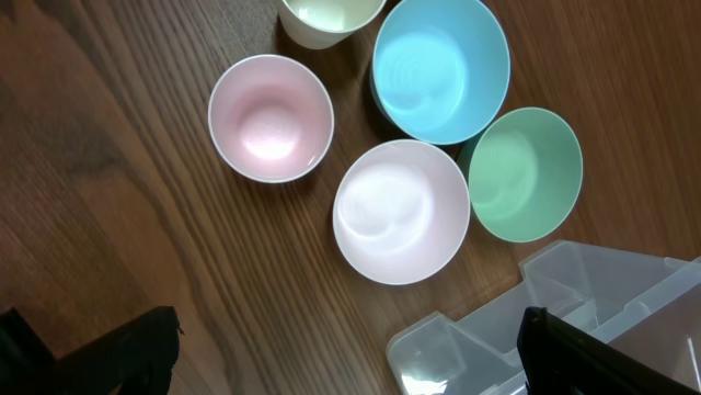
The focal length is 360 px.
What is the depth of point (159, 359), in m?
0.086
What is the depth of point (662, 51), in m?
0.387
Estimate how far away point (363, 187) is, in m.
0.321
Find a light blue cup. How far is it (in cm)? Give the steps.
Location: (441, 64)
Endpoints: (372, 72), (509, 72)
Apparent size = 509 - 372 = 137 px
Physical size ~ 11.4 cm
Distance = focal length * physical size / apparent size = 360 * 11.4 / 137 = 30.0 cm
